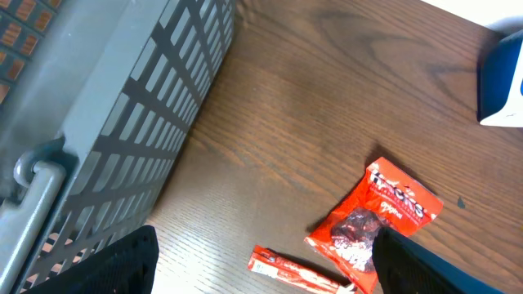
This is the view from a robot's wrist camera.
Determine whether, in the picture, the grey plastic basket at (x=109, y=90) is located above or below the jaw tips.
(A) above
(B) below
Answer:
A
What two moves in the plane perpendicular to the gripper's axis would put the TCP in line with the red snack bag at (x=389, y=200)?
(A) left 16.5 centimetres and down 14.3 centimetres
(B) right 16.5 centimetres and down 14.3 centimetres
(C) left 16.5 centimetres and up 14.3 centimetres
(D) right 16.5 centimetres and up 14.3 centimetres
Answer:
B
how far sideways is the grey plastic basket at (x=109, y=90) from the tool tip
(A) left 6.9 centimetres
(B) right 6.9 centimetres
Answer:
A
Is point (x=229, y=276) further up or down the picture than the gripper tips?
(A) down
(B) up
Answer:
A
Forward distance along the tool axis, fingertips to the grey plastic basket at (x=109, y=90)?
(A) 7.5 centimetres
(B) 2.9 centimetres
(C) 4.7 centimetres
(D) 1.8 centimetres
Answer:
C
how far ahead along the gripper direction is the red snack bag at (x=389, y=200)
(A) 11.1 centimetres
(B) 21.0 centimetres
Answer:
B
